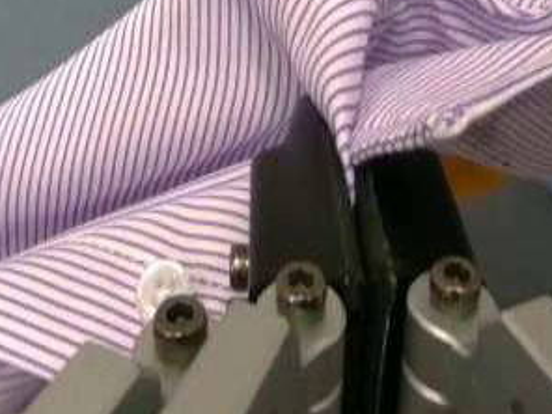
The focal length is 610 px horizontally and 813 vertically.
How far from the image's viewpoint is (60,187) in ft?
0.450

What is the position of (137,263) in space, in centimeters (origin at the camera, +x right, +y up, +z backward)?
(-3.0, -0.9, -13.1)

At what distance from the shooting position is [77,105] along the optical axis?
0.138 metres

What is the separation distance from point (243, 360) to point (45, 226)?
78mm

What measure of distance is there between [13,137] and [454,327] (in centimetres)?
10.3

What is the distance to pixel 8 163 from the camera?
5.44 inches

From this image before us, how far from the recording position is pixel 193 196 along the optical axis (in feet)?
0.446

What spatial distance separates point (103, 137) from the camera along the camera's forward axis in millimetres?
137

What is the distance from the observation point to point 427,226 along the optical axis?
108 millimetres

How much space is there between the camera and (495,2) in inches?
5.19

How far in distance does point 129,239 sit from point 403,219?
5.9 centimetres

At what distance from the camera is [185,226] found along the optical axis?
0.133 metres

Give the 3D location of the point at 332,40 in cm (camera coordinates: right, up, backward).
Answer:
(1.1, 2.5, -11.9)

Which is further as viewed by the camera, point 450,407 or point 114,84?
point 114,84

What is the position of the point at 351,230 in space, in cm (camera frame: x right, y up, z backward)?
(1.4, -0.3, -11.0)

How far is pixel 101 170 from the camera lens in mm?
137

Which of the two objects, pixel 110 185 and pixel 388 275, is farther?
pixel 110 185

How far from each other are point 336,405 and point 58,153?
0.255 ft

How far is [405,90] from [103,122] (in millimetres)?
67

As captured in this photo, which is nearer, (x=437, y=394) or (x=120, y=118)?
(x=437, y=394)
